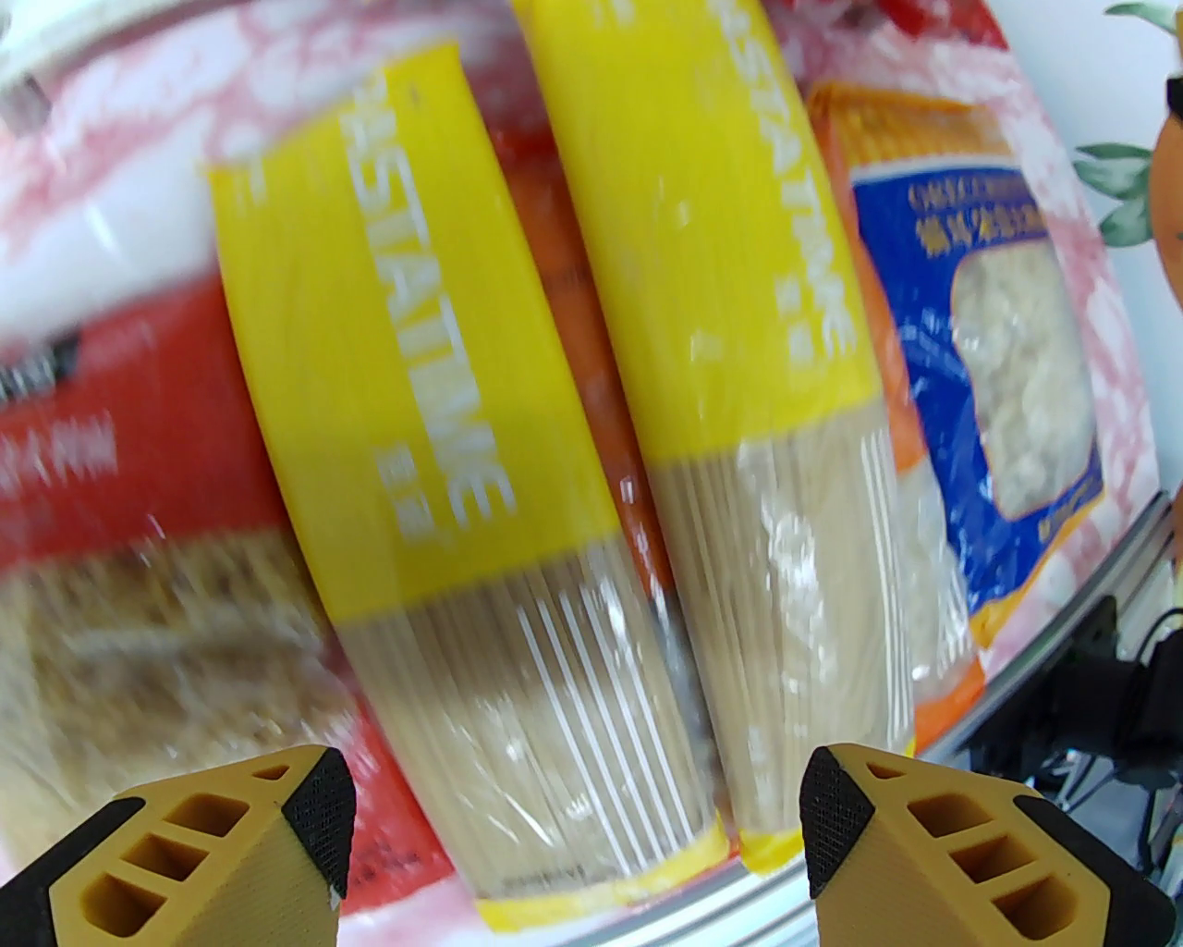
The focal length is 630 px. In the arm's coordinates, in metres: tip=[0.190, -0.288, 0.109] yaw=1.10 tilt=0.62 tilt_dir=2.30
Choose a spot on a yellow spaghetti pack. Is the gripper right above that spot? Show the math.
Yellow spaghetti pack: pixel (445, 488)
Spot straight below the gripper: (478, 679)
Offset right in the image ~ -0.009 m
Offset up in the image ~ 0.048 m
Image right, in the arm's axes = (cos(yaw), sin(yaw)) = (cos(1.10), sin(1.10)) = (0.454, 0.891)
Image up, in the arm's axes = (-sin(yaw), cos(yaw)) = (-0.891, 0.454)
Move = offset right * image right + offset up * image up = -0.009 * (0.454, 0.891) + 0.048 * (-0.891, 0.454) = (-0.047, 0.014) m
Target = tip + move = (0.190, -0.288) + (-0.047, 0.014) = (0.143, -0.274) m
Distance to move = sqrt((-0.047)**2 + 0.014**2) = 0.049 m
Lined up (within 0.02 m)? 0.049 >= 0.02, so no
